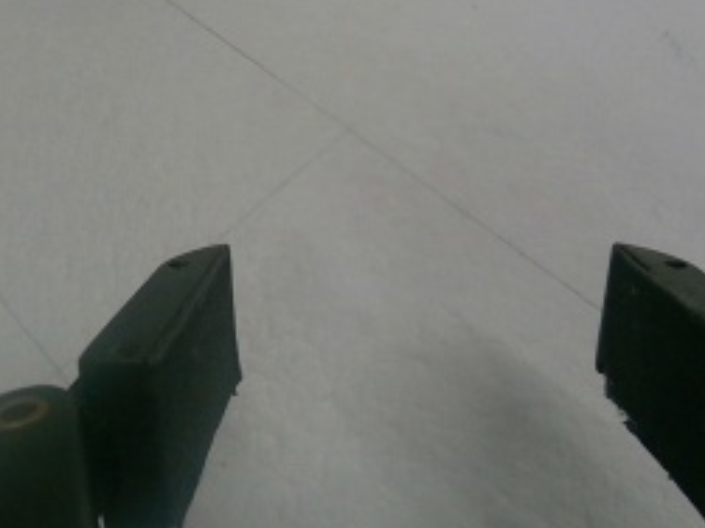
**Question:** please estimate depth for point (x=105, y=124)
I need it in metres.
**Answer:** 0.173 metres

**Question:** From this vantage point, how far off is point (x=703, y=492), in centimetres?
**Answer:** 7.4 centimetres

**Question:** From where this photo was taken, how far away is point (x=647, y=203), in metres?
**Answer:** 0.150 metres

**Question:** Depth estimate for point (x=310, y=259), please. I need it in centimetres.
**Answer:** 14.9 centimetres

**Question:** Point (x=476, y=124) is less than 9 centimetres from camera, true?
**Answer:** no

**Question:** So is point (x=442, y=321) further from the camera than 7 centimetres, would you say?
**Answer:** yes

